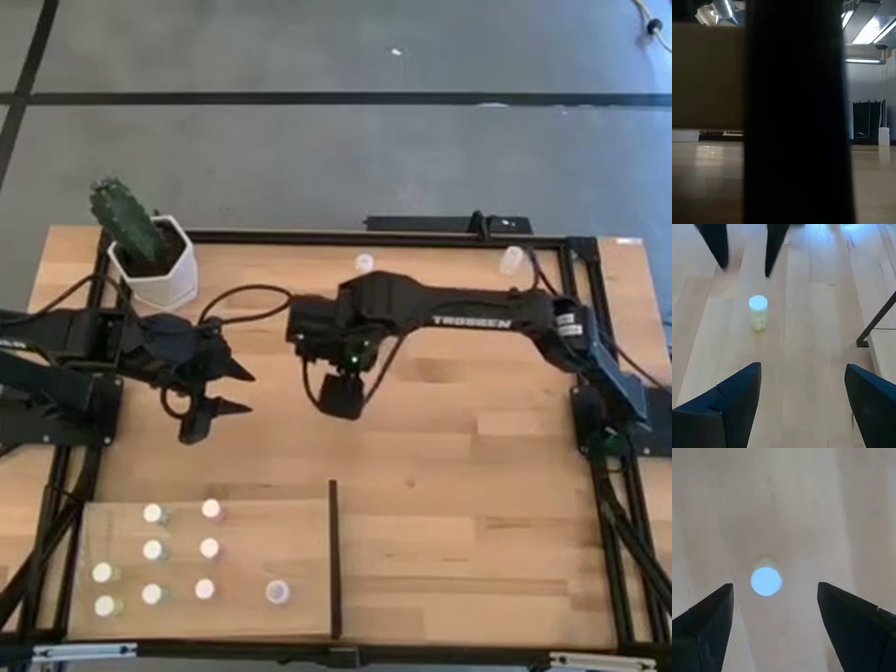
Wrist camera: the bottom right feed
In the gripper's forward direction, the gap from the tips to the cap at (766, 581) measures 2.5 inches.
